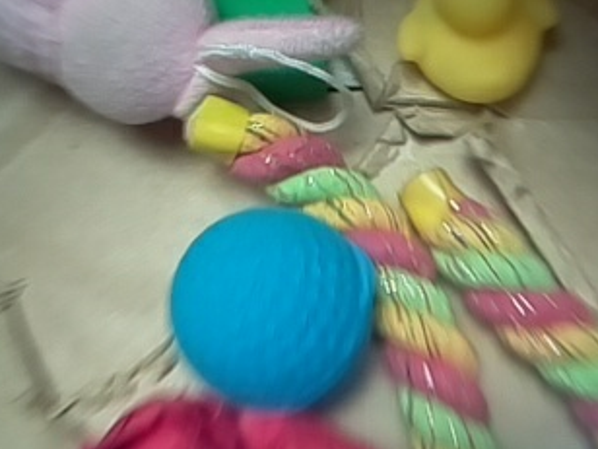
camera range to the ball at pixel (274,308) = 0.120 meters
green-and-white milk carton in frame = false
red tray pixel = no red tray visible
